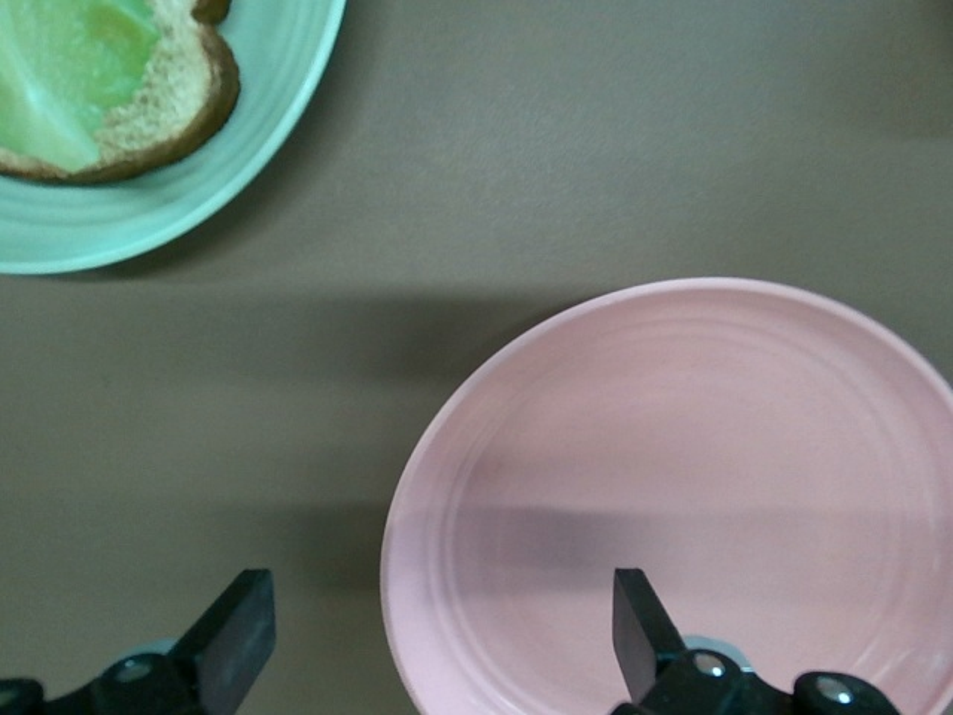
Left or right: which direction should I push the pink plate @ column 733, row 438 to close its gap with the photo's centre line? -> left
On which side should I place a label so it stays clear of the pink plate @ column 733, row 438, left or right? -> left
